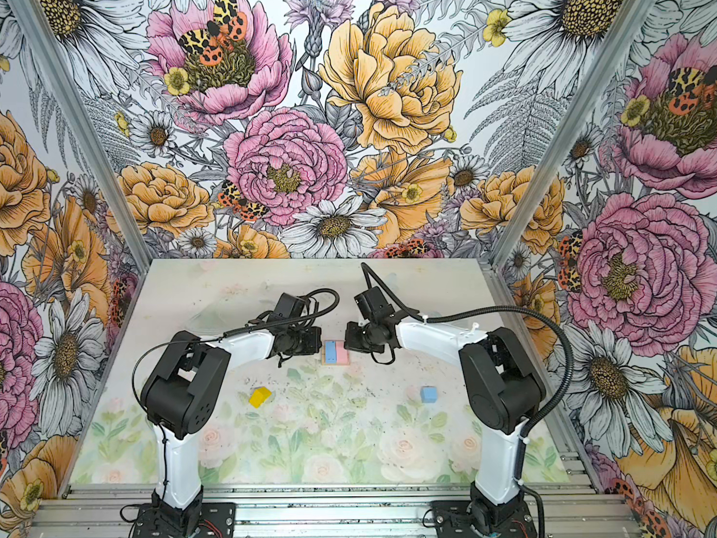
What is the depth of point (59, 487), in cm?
83.1
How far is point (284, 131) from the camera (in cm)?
93.3
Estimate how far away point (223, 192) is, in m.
1.061
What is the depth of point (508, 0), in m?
0.745
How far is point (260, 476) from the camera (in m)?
0.815
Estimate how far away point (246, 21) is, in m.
0.762
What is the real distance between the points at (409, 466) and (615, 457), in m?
0.450
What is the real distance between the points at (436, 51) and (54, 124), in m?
0.860
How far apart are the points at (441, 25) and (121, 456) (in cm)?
117.0
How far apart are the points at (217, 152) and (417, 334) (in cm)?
69.4
